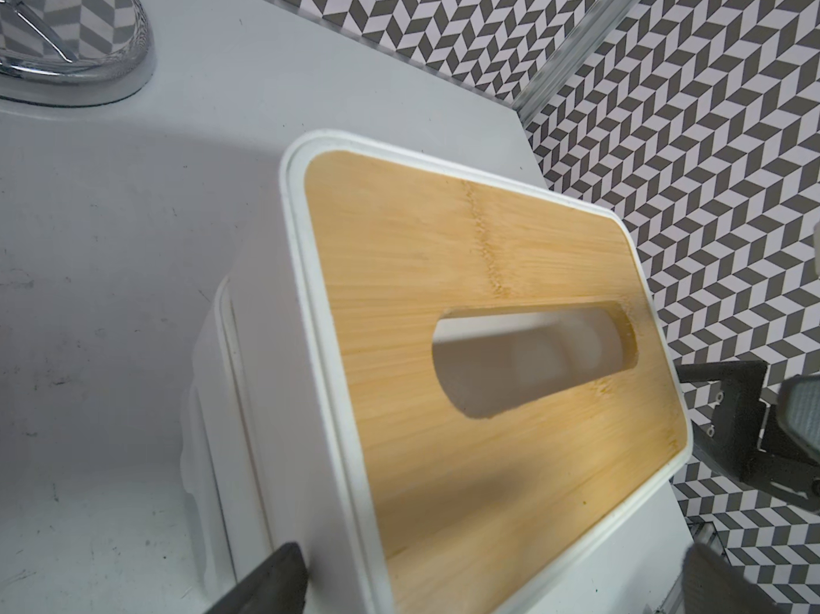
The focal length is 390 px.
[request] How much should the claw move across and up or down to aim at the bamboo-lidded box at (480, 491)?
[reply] Jog 4 millimeters right and 4 millimeters up.
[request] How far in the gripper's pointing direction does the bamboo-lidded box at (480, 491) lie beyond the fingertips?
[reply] 12 millimeters or so.
